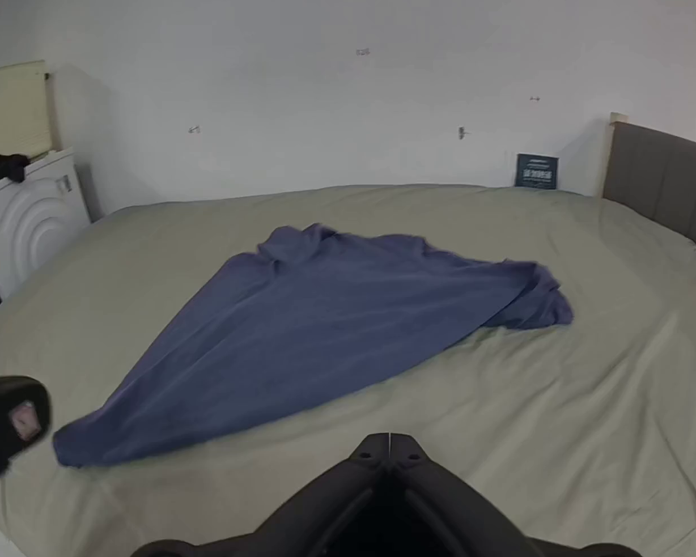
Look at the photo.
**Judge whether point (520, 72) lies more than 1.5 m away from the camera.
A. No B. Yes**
A.

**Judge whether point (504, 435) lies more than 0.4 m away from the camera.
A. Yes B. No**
B.

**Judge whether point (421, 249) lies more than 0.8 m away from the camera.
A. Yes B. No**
B.

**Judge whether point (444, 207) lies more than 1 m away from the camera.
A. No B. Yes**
A.

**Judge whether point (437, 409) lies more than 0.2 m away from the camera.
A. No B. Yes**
B.

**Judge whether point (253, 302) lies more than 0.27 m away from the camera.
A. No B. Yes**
B.

